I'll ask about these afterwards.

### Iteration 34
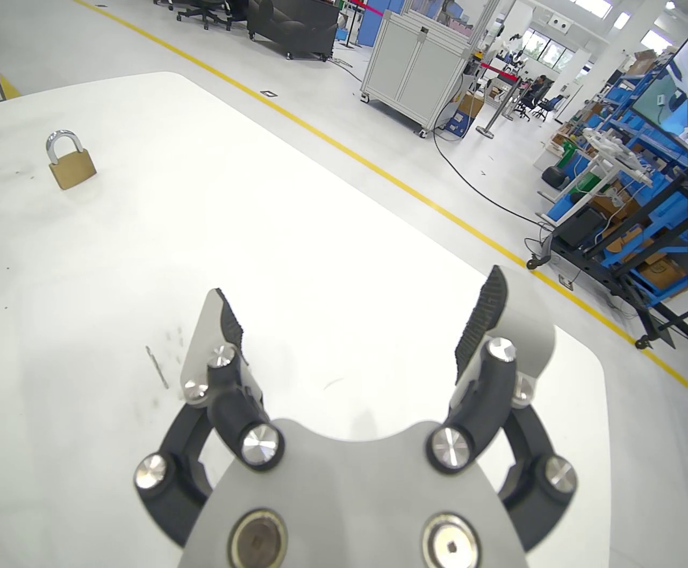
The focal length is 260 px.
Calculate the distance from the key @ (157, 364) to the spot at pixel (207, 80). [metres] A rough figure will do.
About 2.7 metres
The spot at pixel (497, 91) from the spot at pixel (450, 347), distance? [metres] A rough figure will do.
About 5.9 metres
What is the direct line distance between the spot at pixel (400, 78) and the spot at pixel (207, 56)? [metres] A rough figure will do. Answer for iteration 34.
About 2.0 metres

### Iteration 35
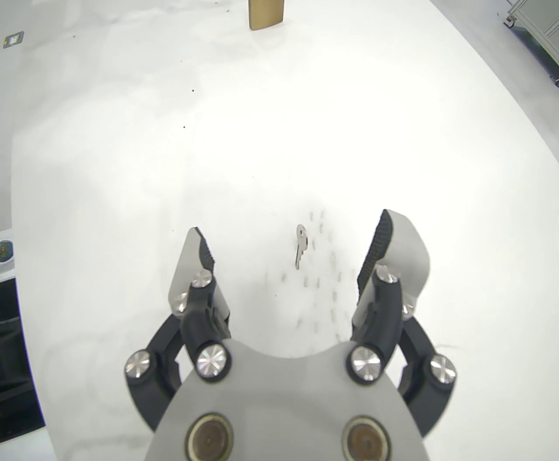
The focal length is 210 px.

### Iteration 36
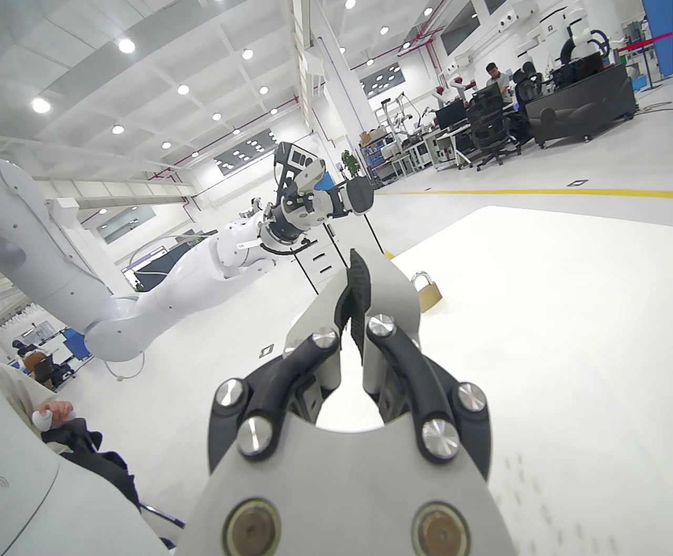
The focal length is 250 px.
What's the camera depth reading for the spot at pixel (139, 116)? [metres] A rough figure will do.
About 3.7 metres
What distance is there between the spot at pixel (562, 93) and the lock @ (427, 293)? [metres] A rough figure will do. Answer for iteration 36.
About 3.8 metres
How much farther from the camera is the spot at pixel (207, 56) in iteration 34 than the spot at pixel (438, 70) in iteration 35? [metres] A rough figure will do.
2.1 metres
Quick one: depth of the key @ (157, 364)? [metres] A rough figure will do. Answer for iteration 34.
About 0.2 metres
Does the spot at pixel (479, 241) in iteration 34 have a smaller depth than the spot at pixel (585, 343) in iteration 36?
No
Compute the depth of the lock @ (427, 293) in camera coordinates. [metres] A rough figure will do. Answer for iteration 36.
About 0.4 metres
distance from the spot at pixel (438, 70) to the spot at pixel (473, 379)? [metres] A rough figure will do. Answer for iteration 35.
About 0.4 metres
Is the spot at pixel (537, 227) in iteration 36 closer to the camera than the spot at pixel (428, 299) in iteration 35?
No
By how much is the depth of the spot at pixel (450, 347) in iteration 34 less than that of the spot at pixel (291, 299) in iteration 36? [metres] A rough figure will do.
2.7 metres
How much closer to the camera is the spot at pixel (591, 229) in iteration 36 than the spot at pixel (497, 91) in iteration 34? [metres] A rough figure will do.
4.1 metres
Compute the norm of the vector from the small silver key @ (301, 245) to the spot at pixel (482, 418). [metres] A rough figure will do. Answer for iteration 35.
About 0.2 metres
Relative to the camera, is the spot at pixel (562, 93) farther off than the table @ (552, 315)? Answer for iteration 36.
Yes
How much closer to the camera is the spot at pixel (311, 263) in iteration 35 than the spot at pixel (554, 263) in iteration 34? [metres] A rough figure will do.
1.9 metres
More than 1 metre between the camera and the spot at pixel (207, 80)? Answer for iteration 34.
Yes
